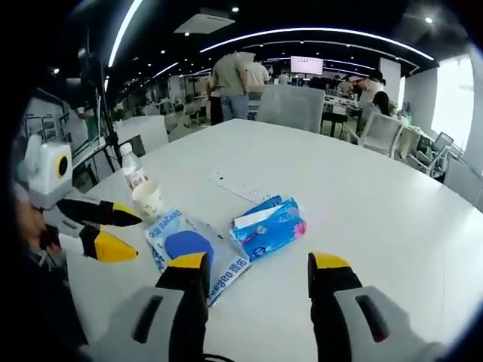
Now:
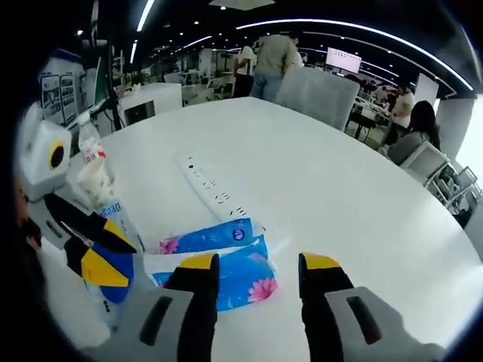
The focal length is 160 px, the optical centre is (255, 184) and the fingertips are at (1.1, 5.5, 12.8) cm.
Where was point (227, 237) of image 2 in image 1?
[270, 205]
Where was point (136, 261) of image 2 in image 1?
[213, 240]
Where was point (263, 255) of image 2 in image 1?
[295, 207]
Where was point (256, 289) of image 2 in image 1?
[296, 229]
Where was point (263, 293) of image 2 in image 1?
[300, 231]
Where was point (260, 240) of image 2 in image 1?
[291, 199]
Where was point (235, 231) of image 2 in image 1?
[273, 202]
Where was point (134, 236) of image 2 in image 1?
[204, 226]
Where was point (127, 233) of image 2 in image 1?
[196, 226]
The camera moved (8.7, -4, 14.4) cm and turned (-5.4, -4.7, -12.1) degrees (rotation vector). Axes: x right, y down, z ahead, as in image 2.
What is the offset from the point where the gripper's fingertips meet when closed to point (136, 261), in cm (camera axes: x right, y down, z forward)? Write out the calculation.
Same point in image 1: (213, 240)
Lens distortion: too large to triangulate
Depth ≈ 15.1 cm
Right of the camera ≈ -16.0 cm
Down from the camera ≈ 10.4 cm
From the fingertips = (right, down, depth) - fingertips = (-16.0, 10.4, 15.1) - (1.1, 5.5, 12.8) = (-17.1, 4.9, 2.3) cm
Would the fingertips close on that exact spot? no
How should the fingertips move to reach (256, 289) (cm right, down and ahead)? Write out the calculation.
Same point in image 1: (296, 229)
Lens distortion: too large to triangulate
Depth ≈ 14.9 cm
Right of the camera ≈ 0.2 cm
Down from the camera ≈ 11.6 cm
From the fingertips = (right, down, depth) - fingertips = (0.2, 11.6, 14.9) - (1.1, 5.5, 12.8) = (-0.9, 6.1, 2.1) cm
Would the fingertips close on that exact spot? no
